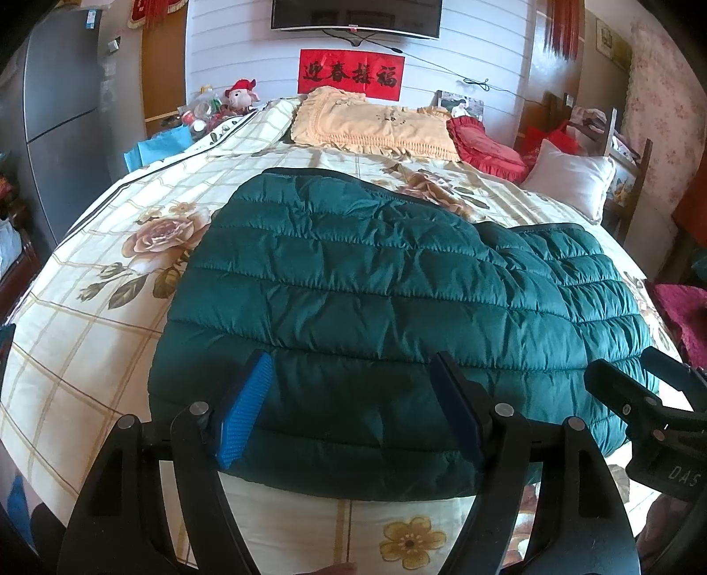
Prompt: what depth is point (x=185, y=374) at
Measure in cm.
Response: ~12.6 cm

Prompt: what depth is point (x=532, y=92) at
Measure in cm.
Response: ~88.8 cm

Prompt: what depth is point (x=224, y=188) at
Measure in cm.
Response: ~49.0 cm

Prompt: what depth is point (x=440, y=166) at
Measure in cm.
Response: ~88.7 cm

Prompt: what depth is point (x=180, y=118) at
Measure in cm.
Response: ~86.6 cm

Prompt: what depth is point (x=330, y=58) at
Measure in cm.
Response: ~93.7 cm

